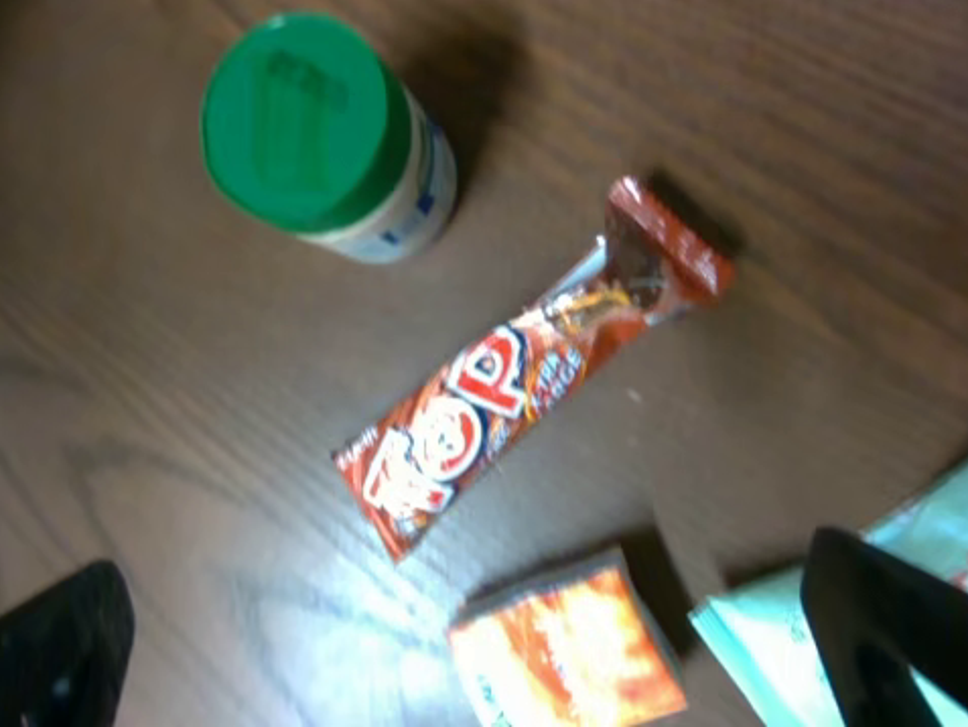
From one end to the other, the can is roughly 95 mm.
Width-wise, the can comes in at 60 mm.
